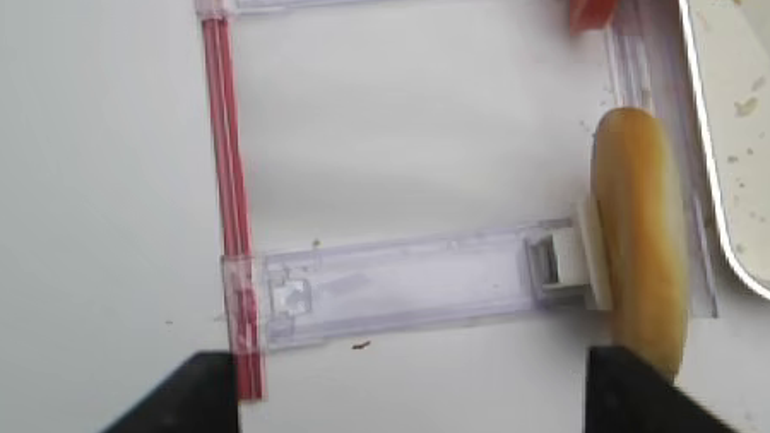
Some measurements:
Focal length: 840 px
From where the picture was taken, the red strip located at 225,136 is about 0.339 m away.
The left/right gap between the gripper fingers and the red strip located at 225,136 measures 0.072 m left.
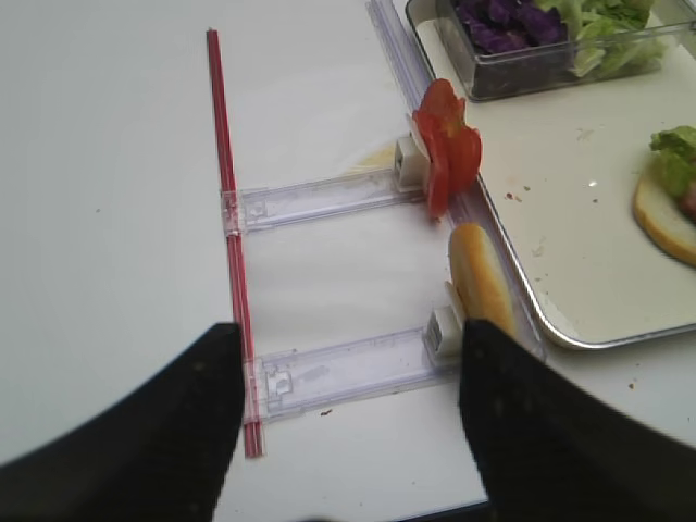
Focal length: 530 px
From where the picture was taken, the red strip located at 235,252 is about 0.386 m away.
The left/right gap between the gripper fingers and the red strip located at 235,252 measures 0.081 m left.
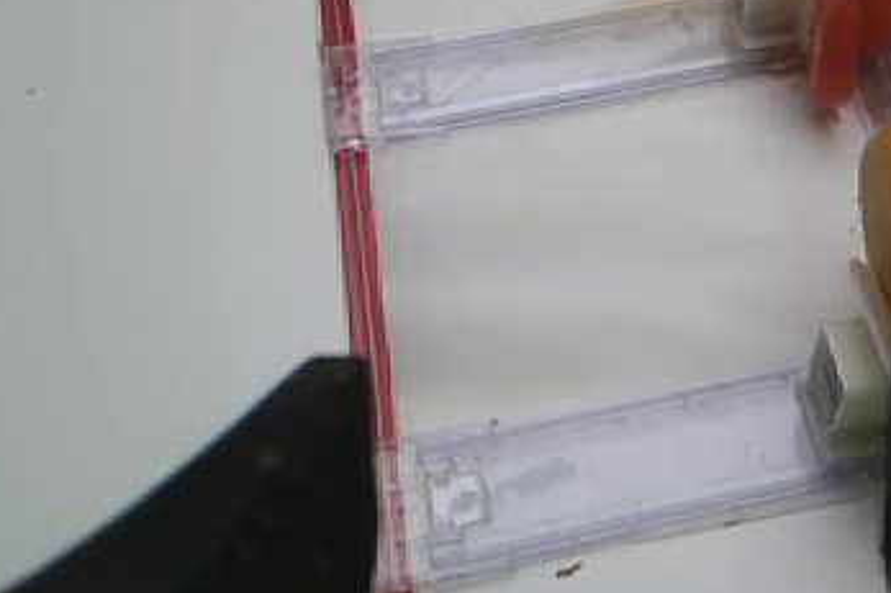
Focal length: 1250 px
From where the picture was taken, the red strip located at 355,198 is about 0.384 m away.
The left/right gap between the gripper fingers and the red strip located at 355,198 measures 0.080 m left.
